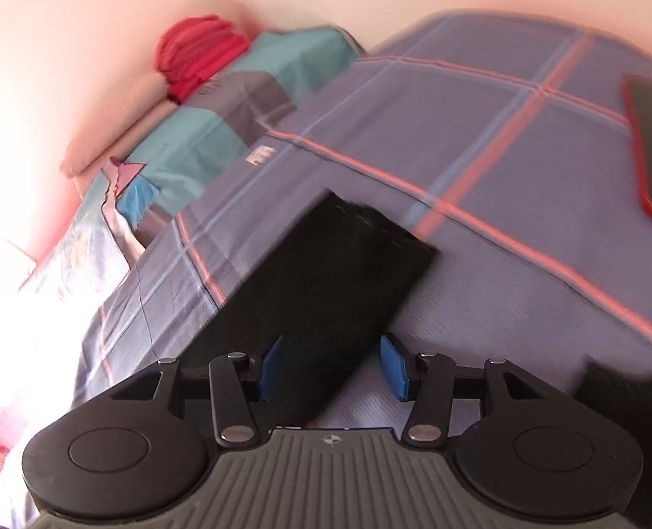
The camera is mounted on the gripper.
Pick the nearer of pixel column 366, row 188 and pixel column 452, row 318.
Pixel column 452, row 318
Which sits further from the lens, pixel column 404, row 55 or pixel column 560, row 462?
Pixel column 404, row 55
Compare the depth of pixel column 327, row 216 and pixel column 102, row 260. Which is farther?
Pixel column 102, row 260
How far does the camera sit from pixel column 380, row 375? In cm, please. A rough figure will do.
About 15 cm
